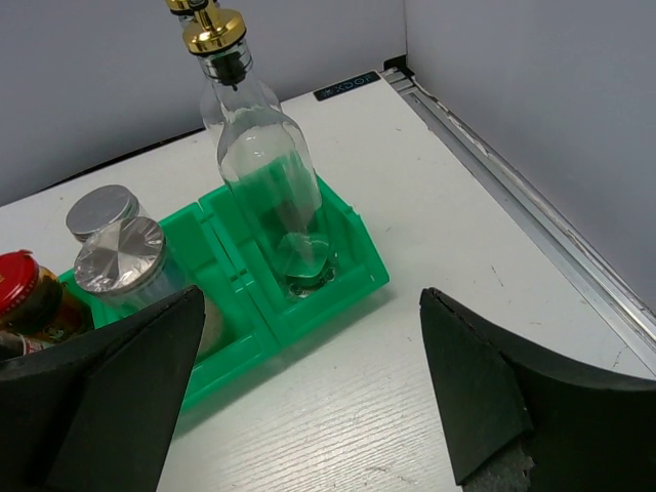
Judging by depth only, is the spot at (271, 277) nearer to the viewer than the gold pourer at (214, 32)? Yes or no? no
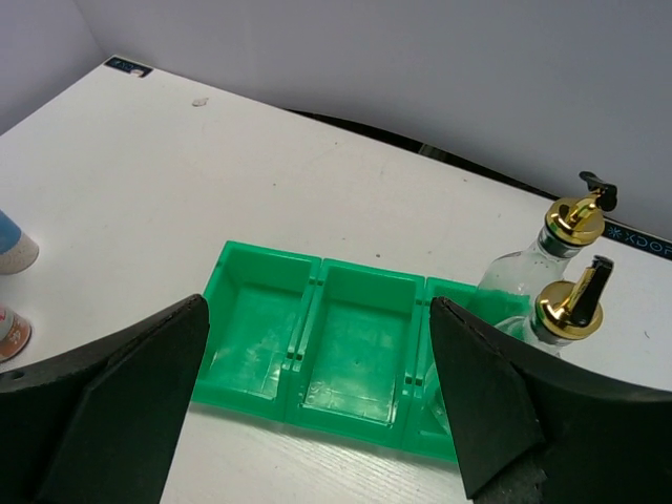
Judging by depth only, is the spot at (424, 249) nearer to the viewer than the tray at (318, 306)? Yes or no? no
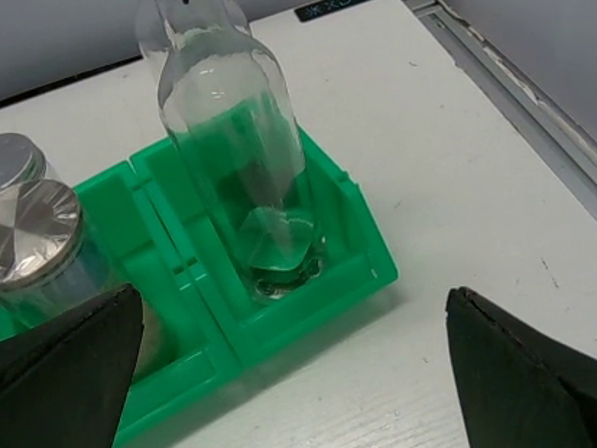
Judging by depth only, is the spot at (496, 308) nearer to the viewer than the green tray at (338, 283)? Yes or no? yes
